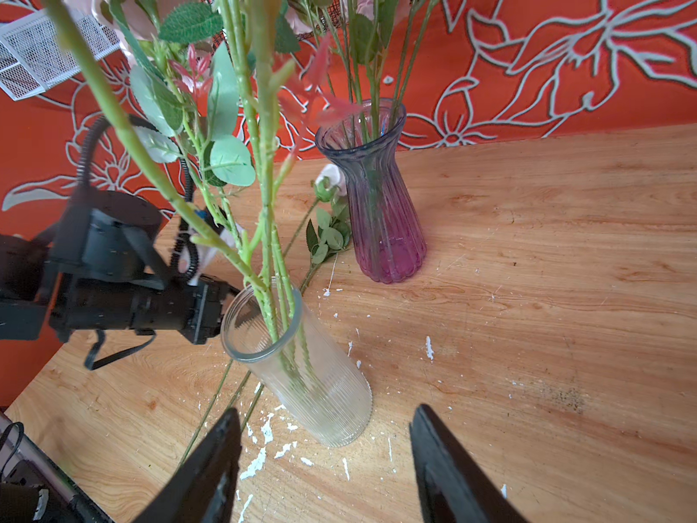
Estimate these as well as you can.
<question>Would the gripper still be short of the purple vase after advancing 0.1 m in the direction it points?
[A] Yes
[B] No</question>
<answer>A</answer>
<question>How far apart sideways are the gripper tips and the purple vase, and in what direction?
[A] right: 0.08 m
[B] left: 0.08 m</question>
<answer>A</answer>
